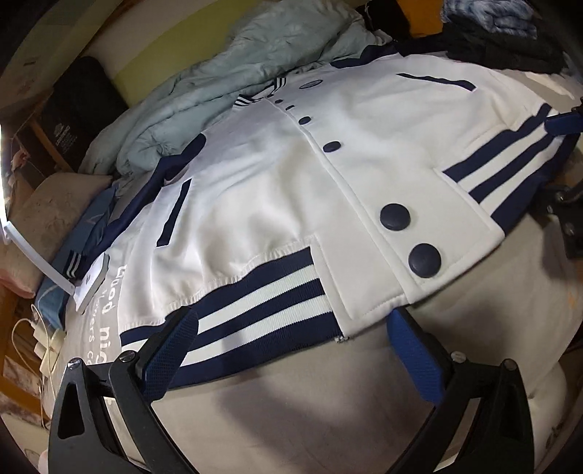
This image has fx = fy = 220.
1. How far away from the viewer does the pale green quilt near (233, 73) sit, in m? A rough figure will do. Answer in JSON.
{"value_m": 0.57}
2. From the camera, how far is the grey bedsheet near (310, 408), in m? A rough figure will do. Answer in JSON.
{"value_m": 0.09}
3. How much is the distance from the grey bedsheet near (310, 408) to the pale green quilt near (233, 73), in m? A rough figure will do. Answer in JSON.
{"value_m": 0.83}
